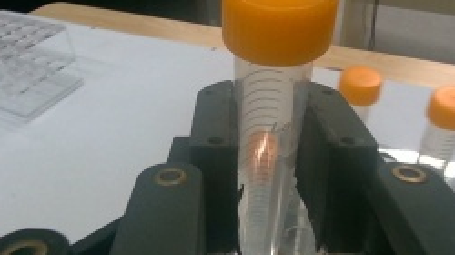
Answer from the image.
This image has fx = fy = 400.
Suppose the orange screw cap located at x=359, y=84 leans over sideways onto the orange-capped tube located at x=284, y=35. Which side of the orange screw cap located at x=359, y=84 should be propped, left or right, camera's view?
Left
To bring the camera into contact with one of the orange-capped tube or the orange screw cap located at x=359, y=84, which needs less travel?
The orange-capped tube
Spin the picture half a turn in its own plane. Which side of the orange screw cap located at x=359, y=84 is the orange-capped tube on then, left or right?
Right
